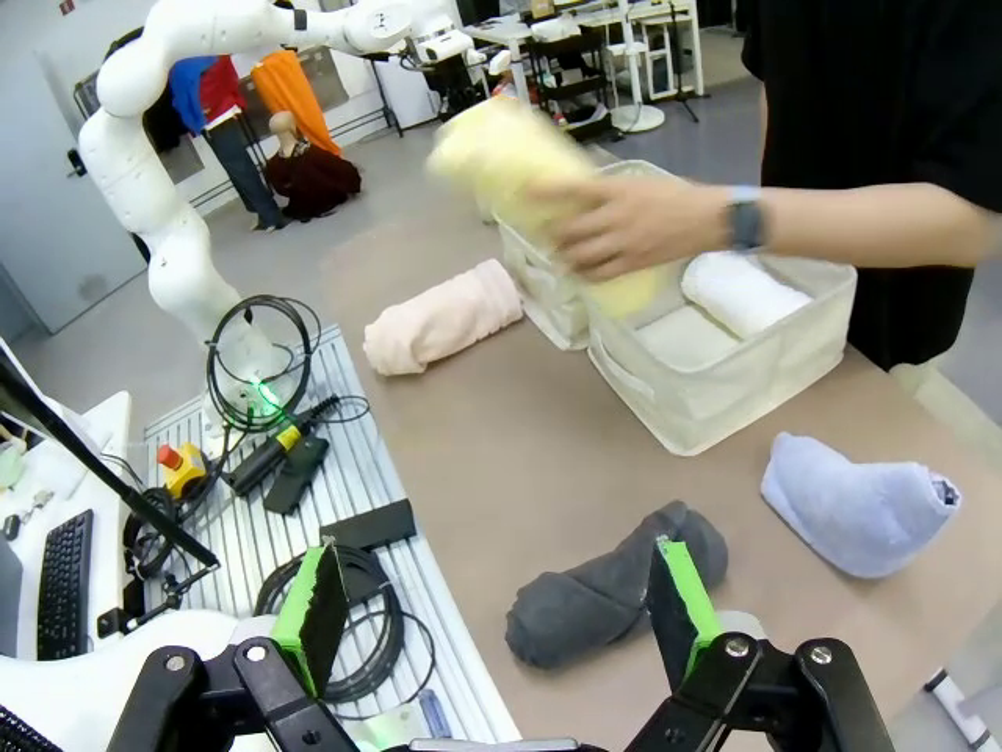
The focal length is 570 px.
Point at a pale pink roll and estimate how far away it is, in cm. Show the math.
Pixel: (443, 315)
Opposite edges: (366, 359), (515, 284)
Size in pixels = sqrt((515 - 366)^2 + (359 - 284)^2) = 167 px
Real size: about 23.5 cm
Depth = focal length * real size / size in pixels = 570 * 23.5 / 167 = 80.2 cm
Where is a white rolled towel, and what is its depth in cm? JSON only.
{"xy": [742, 290], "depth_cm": 68.3}
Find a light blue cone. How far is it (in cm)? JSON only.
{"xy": [855, 502], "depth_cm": 41.1}
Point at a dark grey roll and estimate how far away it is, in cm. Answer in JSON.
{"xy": [614, 583], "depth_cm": 46.1}
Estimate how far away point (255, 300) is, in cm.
94.0
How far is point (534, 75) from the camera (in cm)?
296.9
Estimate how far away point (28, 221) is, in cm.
297.8
